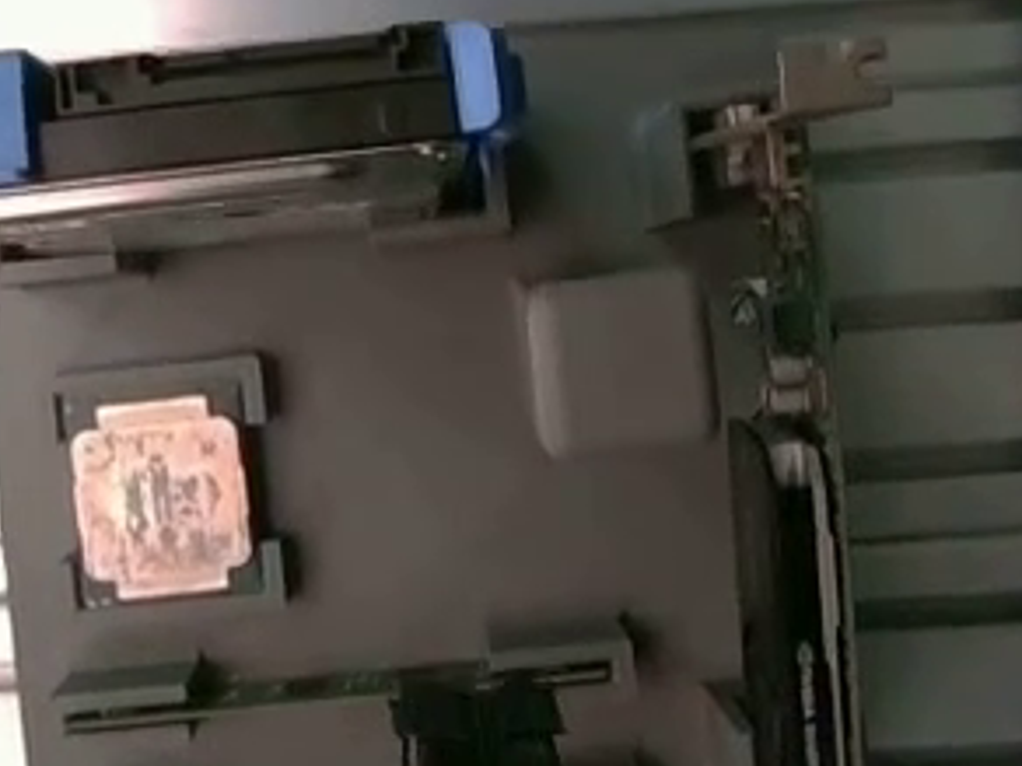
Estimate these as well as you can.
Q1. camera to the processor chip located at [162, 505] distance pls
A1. 35 centimetres

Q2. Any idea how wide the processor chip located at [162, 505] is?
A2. 4 centimetres

